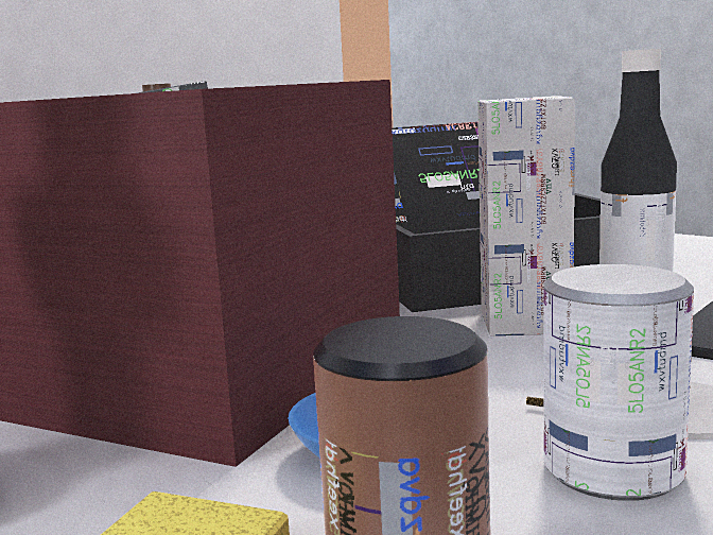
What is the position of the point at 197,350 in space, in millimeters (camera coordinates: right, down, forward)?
(-93, 49, 468)

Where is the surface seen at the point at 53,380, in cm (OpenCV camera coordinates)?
(-20.2, 7.5, 52.7)

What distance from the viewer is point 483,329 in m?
0.715

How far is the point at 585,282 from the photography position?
16.60 inches

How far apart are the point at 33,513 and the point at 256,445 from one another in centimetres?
13.3

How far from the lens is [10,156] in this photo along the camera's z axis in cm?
49.9

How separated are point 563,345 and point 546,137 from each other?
0.931ft

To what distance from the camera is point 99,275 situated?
1.604 feet

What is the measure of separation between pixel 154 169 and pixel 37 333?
0.156 meters

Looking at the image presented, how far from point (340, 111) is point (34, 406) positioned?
29.6 cm

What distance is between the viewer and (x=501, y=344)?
2.209 feet

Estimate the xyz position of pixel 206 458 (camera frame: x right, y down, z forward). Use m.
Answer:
(-0.091, 0.116, 0.484)

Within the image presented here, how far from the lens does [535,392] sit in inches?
22.39

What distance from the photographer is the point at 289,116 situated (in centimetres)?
51.2

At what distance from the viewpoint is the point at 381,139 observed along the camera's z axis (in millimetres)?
646

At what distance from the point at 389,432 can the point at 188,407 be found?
0.759 ft

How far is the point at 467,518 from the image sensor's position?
296 millimetres
